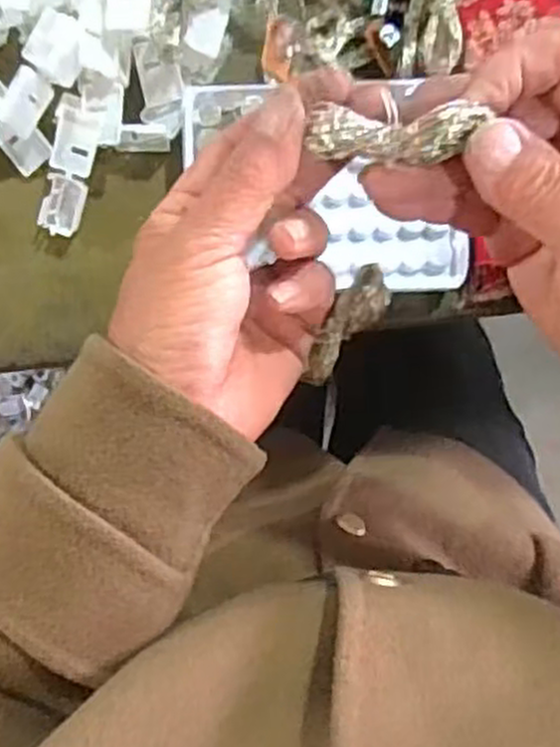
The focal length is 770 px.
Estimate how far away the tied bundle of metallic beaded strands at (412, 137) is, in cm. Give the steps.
Opposite edges: (306, 128), (489, 123)
True span ≈ 5.8 cm
Span in pixels = √((489 − 306)² + (128 − 123)²) = 183 px
Distance from the camera = focal length × true span ÷ span in pixels = 770 × 5.8 ÷ 183 = 24.4 cm
